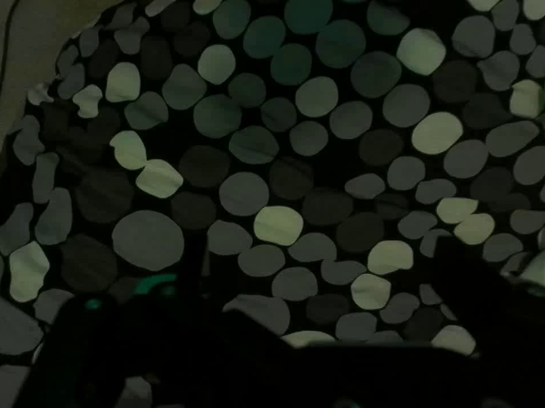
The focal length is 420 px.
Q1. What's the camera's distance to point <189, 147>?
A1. approximately 457 millimetres

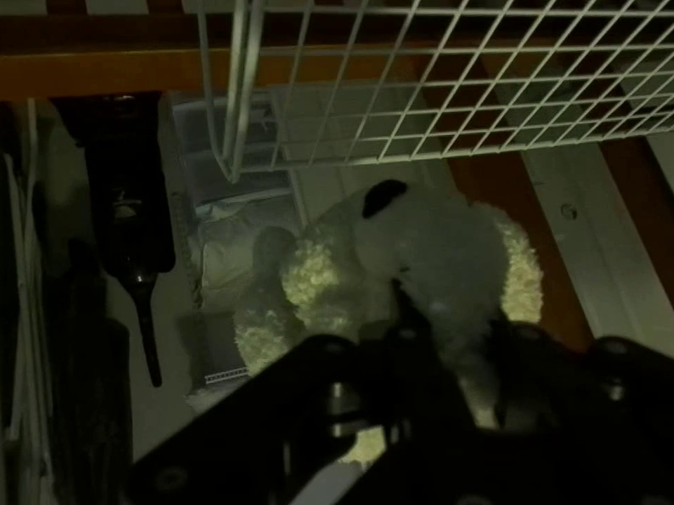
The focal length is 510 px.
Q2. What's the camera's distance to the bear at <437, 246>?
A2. approximately 156 millimetres

